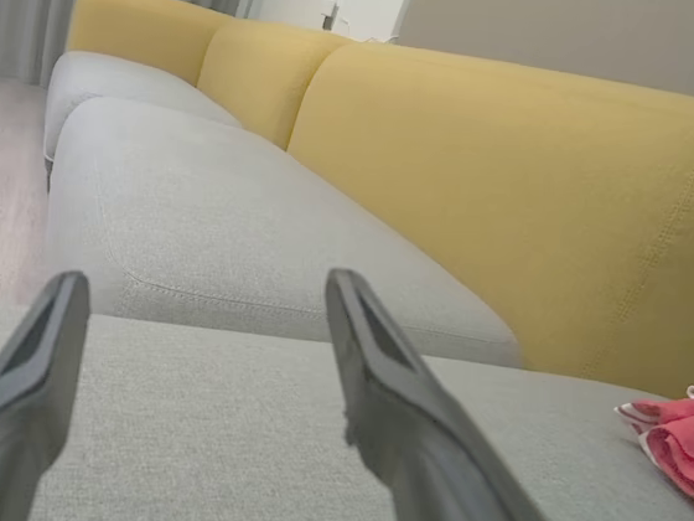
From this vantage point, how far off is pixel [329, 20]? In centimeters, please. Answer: 236.2 centimeters
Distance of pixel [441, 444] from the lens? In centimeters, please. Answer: 7.7 centimeters
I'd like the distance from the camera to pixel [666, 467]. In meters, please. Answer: 0.473 meters
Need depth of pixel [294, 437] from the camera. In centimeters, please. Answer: 34.1 centimeters
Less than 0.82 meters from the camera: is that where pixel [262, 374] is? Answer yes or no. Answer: yes
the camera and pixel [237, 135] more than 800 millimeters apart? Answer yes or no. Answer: yes
